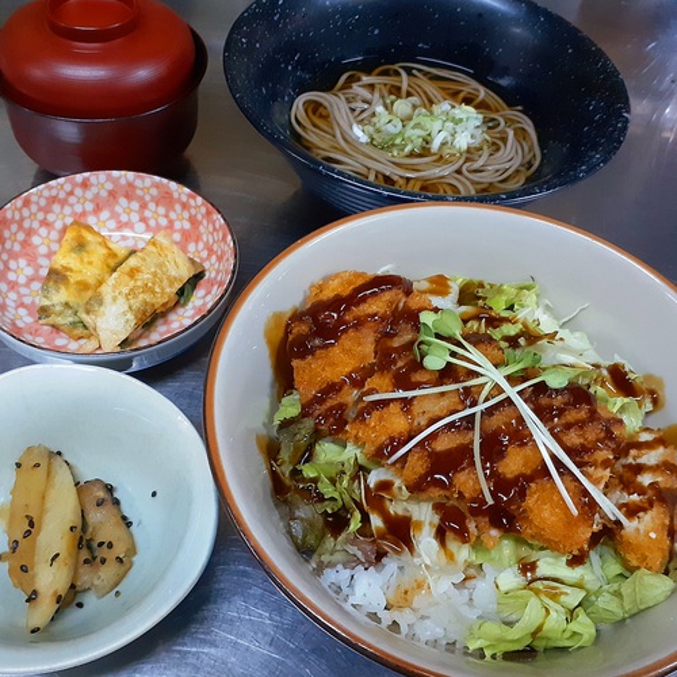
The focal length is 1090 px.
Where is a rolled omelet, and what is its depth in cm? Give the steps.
Pixel: (138, 290)
Endpoints: (92, 333), (180, 251)
Size in pixels = sqrt((180 - 92)^2 + (333 - 251)^2) = 120 px
Actual size ≈ 5.1 cm
Distance = focal length * actual size / size in pixels = 1090 * 5.1 / 120 = 46.3 cm
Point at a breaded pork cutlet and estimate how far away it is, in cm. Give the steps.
Pixel: (340, 341)
Endpoints: (310, 416), (366, 274)
Size in pixels = sqrt((366 - 310)^2 + (416 - 274)^2) = 153 px
Actual size ≈ 5.2 cm
Distance = focal length * actual size / size in pixels = 1090 * 5.2 / 153 = 37.0 cm
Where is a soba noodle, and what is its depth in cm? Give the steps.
Pixel: (421, 167)
Endpoints: (291, 110), (538, 153)
Size in pixels = sqrt((538 - 291)^2 + (153 - 110)^2) = 251 px
Actual size ≈ 12.6 cm
Distance = focal length * actual size / size in pixels = 1090 * 12.6 / 251 = 54.7 cm
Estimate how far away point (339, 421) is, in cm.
36.2
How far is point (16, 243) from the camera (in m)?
0.486
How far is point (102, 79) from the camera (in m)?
0.473
